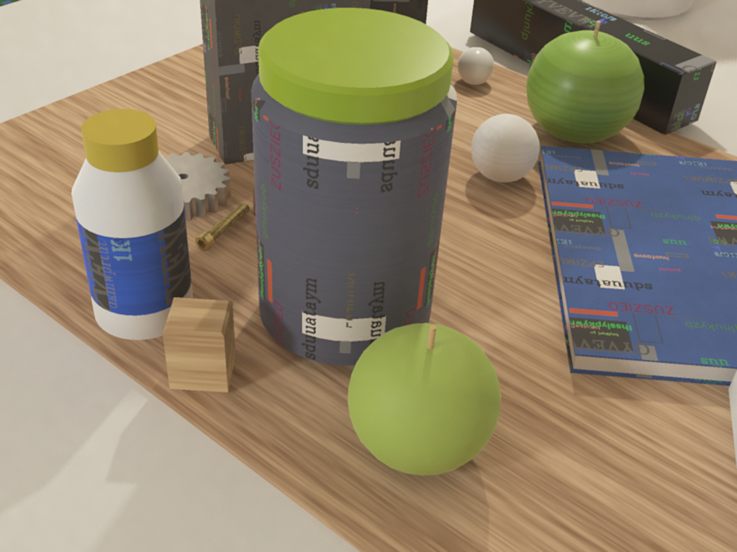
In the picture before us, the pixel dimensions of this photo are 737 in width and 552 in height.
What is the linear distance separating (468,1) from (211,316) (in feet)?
1.577

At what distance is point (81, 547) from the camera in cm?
33.2

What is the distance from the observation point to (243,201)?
50.7cm

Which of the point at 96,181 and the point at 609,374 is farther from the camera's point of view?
the point at 609,374

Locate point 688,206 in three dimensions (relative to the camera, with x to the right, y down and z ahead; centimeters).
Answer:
(18.0, -3.9, 50.4)

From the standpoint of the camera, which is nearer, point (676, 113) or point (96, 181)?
point (96, 181)

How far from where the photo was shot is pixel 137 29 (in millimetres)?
685

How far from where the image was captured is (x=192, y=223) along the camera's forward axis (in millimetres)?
488

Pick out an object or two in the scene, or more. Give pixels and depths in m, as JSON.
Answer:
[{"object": "box", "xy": [658, 56], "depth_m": 0.581}, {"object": "bolt", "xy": [220, 227], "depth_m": 0.476}]

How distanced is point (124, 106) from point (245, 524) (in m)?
0.336

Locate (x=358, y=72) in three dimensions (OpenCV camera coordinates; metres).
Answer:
(-0.004, -0.075, 0.330)

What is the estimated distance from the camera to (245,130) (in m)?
0.527

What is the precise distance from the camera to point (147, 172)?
374 mm

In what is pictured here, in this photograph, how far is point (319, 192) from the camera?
345 millimetres

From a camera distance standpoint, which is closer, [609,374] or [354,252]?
[354,252]

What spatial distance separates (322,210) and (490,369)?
0.090 m

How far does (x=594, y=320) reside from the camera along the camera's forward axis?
424 millimetres

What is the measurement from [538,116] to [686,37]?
242 millimetres
